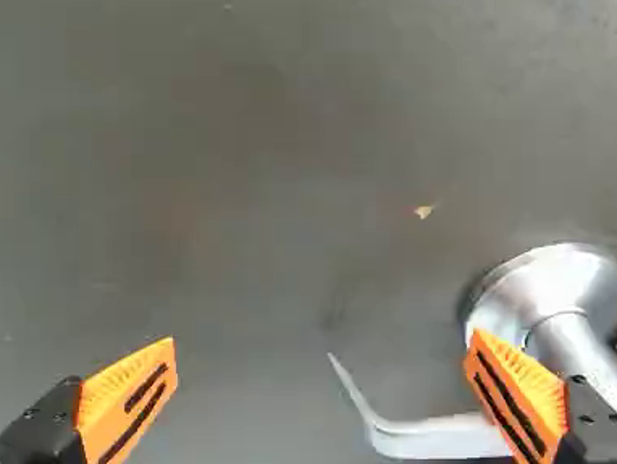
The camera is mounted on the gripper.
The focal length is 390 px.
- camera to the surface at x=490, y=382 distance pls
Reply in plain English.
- The z-distance from the camera to the surface at x=490, y=382 is 0.155 m.
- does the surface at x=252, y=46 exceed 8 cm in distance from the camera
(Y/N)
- Y
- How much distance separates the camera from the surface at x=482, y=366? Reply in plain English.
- Looking through the camera, the surface at x=482, y=366 is about 0.165 m away.
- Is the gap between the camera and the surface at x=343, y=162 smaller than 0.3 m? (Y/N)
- Y
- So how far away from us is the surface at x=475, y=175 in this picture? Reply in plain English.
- The surface at x=475, y=175 appears at a camera distance of 0.168 m.
